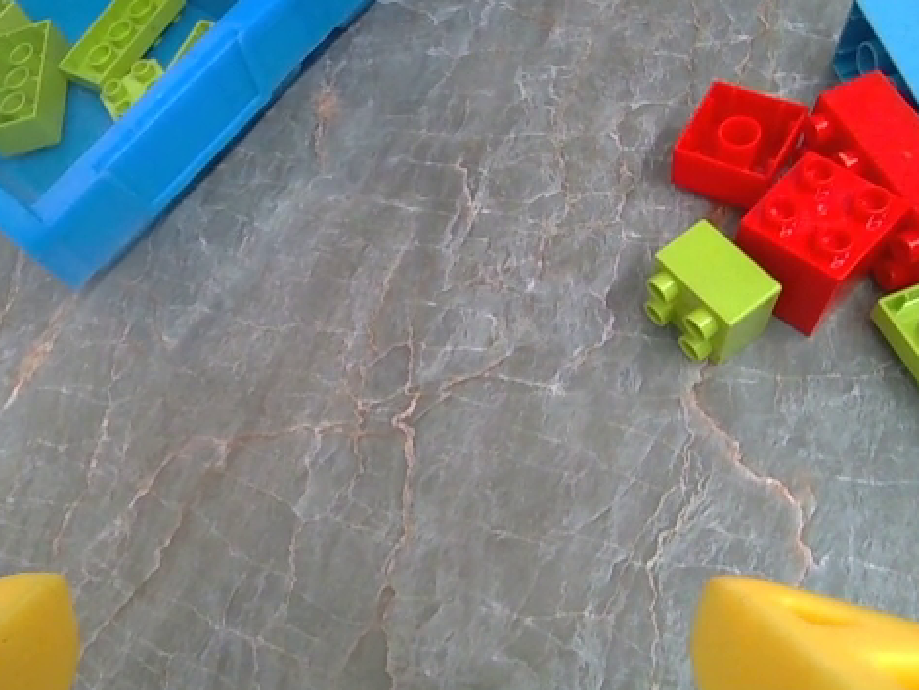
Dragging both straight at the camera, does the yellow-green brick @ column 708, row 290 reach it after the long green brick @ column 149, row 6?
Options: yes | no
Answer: no
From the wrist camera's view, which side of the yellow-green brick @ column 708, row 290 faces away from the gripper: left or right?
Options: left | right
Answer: right
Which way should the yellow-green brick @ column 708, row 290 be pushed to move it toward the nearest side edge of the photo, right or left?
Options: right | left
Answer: right
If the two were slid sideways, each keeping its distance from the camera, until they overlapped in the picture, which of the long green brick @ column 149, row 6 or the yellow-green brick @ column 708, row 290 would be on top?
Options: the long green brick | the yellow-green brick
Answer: the yellow-green brick
